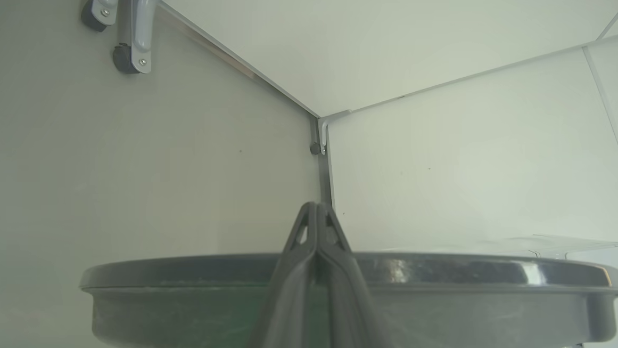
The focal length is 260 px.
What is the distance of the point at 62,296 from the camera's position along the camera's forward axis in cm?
37.3

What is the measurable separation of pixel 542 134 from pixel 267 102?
0.980m

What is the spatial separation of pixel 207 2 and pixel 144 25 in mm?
158

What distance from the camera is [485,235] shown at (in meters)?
0.863

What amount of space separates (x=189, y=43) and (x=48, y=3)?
338 millimetres

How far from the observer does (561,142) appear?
82.2 cm

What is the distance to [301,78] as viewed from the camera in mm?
955

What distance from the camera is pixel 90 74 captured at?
0.498 meters

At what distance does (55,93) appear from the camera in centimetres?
43.9

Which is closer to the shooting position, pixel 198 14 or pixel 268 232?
pixel 198 14

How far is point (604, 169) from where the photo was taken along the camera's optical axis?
76.2 cm

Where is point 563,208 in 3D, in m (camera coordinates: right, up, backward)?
(0.820, -0.111, -0.788)

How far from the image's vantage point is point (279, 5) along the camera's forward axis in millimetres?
683

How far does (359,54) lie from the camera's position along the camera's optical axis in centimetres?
85.8

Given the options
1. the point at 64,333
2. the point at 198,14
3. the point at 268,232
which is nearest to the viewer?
the point at 64,333

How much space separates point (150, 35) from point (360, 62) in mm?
615

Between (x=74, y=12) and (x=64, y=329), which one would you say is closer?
(x=64, y=329)

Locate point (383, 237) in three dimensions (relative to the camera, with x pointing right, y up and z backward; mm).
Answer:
(294, -249, -1005)

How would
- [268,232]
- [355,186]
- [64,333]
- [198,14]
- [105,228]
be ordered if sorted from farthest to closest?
[355,186] → [268,232] → [198,14] → [105,228] → [64,333]

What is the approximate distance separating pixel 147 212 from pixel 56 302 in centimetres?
19.8

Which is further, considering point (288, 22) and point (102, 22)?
point (288, 22)

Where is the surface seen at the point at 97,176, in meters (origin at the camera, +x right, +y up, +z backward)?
(-0.376, -0.005, -0.463)

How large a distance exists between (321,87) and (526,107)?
0.728 metres
